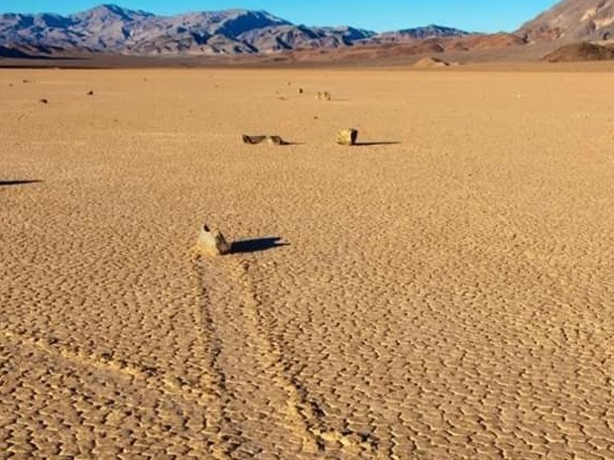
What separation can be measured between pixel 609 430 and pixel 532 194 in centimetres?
717

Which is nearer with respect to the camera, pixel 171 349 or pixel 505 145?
pixel 171 349

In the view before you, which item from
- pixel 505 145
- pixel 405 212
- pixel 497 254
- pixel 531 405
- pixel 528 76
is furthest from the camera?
pixel 528 76

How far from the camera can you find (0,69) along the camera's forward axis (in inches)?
2849

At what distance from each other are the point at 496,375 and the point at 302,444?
137 cm

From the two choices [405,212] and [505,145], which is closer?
[405,212]

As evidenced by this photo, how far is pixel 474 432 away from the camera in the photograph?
15.5ft

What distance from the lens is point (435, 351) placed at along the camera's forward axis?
595 centimetres

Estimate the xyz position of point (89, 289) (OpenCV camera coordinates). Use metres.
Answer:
(-1.43, 0.39, 7.31)

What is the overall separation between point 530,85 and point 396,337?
40.3 m

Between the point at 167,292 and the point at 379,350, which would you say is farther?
the point at 167,292

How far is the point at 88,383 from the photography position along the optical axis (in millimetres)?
5365

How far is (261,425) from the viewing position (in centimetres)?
480

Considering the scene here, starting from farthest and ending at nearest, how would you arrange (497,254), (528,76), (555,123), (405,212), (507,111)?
(528,76) > (507,111) > (555,123) > (405,212) > (497,254)

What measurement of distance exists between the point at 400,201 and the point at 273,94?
86.5ft

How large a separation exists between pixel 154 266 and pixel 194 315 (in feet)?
4.82

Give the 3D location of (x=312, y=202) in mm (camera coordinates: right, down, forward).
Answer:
(60, -274, 11106)

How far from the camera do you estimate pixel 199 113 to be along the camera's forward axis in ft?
83.1

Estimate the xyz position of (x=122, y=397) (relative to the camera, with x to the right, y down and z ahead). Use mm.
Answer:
(-855, 774, 5158)

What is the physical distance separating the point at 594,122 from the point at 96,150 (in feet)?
37.1

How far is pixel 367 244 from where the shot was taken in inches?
352

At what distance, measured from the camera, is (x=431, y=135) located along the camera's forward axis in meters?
19.2

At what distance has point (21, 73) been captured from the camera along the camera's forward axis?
6244 centimetres
